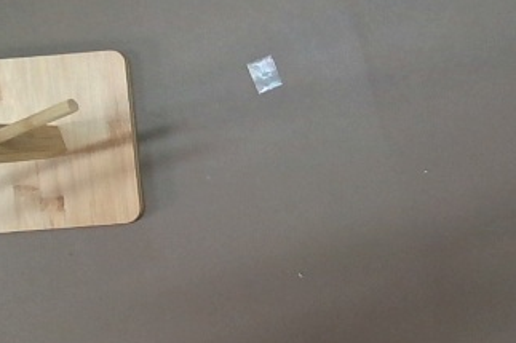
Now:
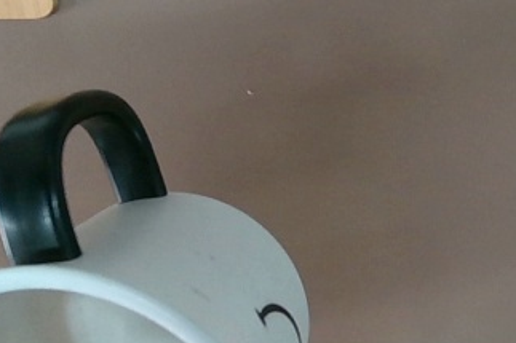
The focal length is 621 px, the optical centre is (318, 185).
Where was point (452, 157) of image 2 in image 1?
[487, 322]
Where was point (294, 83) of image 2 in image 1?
[339, 264]
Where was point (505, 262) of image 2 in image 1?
out of view
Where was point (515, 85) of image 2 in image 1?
out of view
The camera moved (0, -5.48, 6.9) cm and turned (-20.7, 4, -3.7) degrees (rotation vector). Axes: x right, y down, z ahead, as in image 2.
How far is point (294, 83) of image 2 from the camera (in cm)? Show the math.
In image 1: (339, 264)
Lens distortion: small
Without the rotation = (339, 264) rotated by (20.7, -4, 3.7) degrees = (297, 36)
Parallax in y = 36 - 83 = -47 px
Pixels from centre = 36 - 185 = -149 px
Depth = (focal length * move down - pixels from centre * move ahead) / parallax = (621 * (-5.48) - (-149) * 6.9) / (-47) = (-3403.08 - (-1028.1)) / (-47) = -2374.98 / (-47) = 50.5 cm
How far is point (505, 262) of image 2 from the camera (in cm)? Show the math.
In image 1: out of view, so can't triangulate
Depth ≈ 59.0 cm
